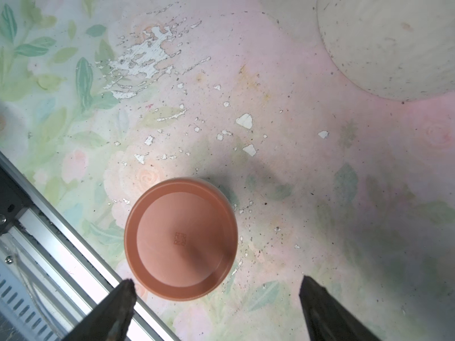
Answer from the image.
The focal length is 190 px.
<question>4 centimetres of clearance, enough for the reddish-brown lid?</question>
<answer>No.</answer>
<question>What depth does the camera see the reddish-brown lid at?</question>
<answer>Approximately 13 centimetres.</answer>
